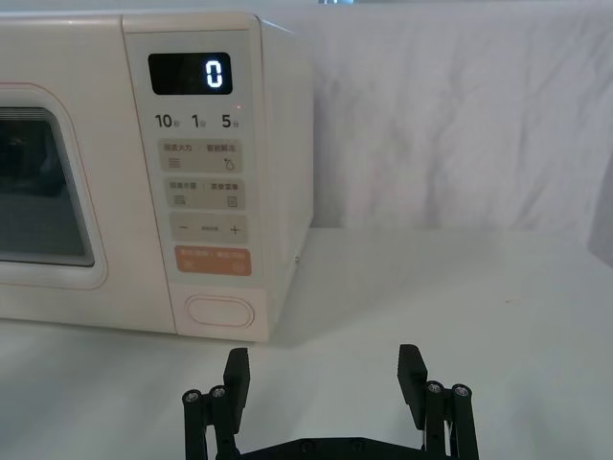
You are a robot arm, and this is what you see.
more remote of the spot at pixel (494,361) and the spot at pixel (131,102) ... the spot at pixel (494,361)
more remote of the spot at pixel (60,105) and the button at (221,310) ... the button at (221,310)
more remote of the spot at pixel (209,368) and the spot at pixel (608,142) ... the spot at pixel (608,142)
depth of the spot at pixel (486,51) ... 52 cm
the spot at pixel (401,20) depth ... 51 cm
direct distance the button at (221,310)–the spot at pixel (131,102) ... 16 cm
